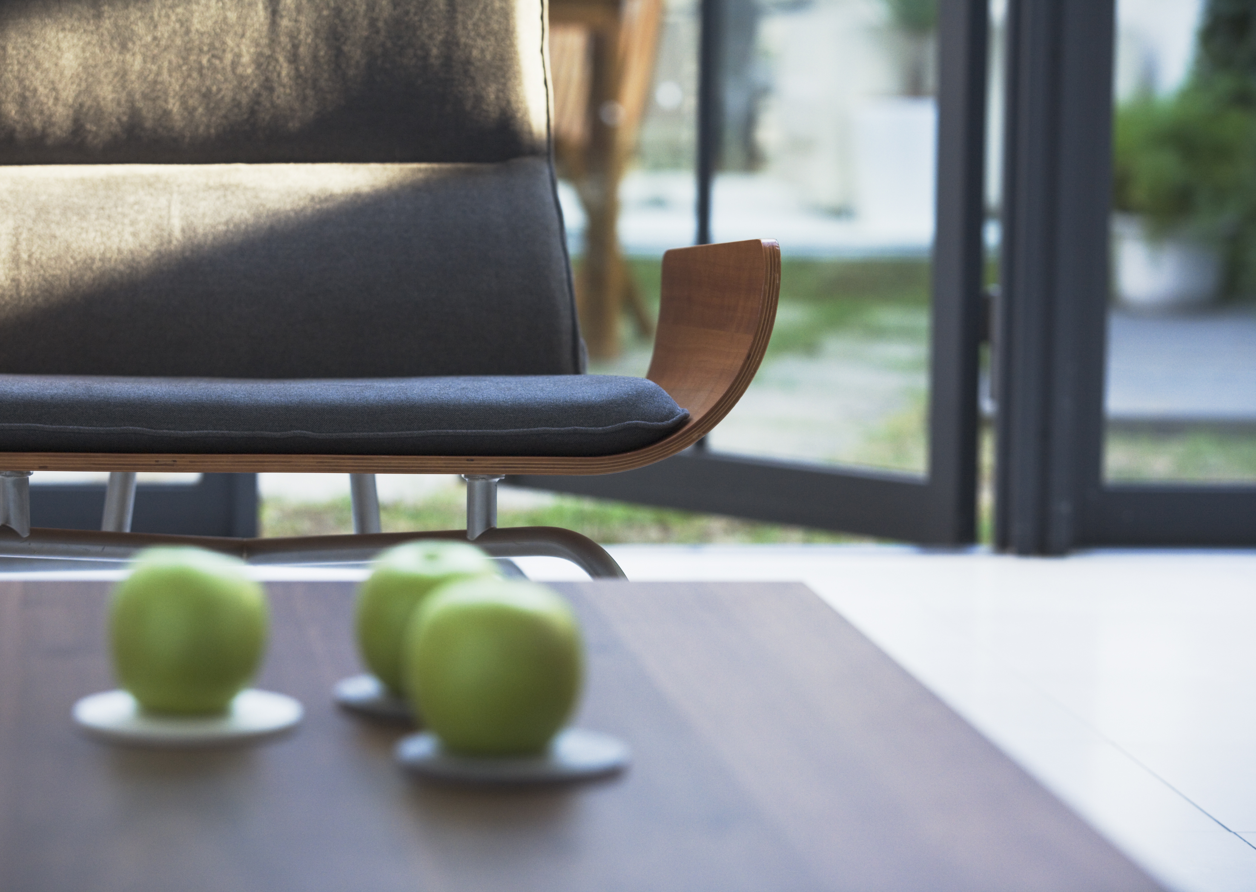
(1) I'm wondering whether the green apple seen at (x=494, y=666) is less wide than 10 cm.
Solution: Yes
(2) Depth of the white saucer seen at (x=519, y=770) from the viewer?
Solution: 95.4 cm
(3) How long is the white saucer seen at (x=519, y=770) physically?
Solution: 10.3 cm
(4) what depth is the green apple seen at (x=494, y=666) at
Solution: 95.9 cm
